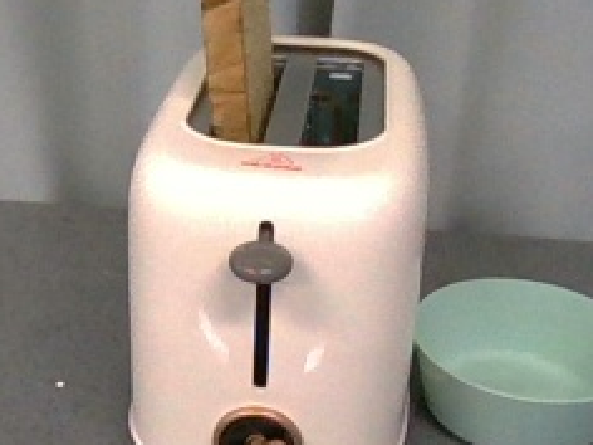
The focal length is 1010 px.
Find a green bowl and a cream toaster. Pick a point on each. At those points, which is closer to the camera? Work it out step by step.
Green bowl: at (528, 363), depth ≈ 57.6 cm
Cream toaster: at (277, 245), depth ≈ 37.7 cm
Compare the depths: 37.7 < 57.6
Closer to the camera: cream toaster
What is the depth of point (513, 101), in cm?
68.9
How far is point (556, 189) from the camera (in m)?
0.720
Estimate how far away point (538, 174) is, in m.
0.717
